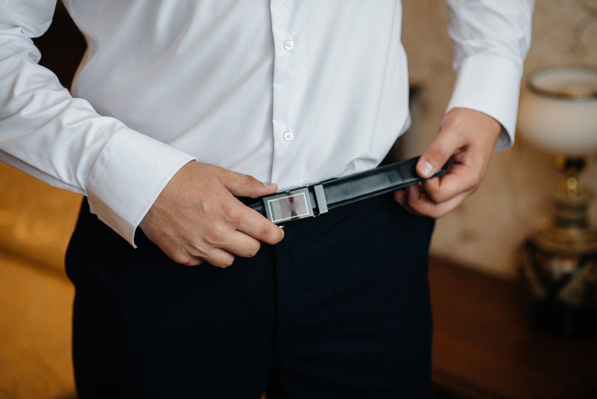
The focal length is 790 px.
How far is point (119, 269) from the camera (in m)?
0.83
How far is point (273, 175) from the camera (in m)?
0.82
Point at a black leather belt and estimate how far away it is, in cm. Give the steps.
Position in the image: (338, 192)
Edge pixels: (259, 212), (445, 165)
Size in the image = sqrt((445 - 259)**2 + (212 - 165)**2) = 192 px
Physical size ~ 19.6 cm
Distance from the camera = focal length * physical size / size in the image = 790 * 19.6 / 192 = 80.6 cm
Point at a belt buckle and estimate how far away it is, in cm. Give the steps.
Position in the image: (288, 205)
Edge pixels: (265, 210), (310, 202)
Size in the image = sqrt((310 - 265)**2 + (210 - 202)**2) = 46 px
Physical size ~ 4.6 cm
Distance from the camera = focal length * physical size / size in the image = 790 * 4.6 / 46 = 79.0 cm
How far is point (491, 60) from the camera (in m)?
0.93
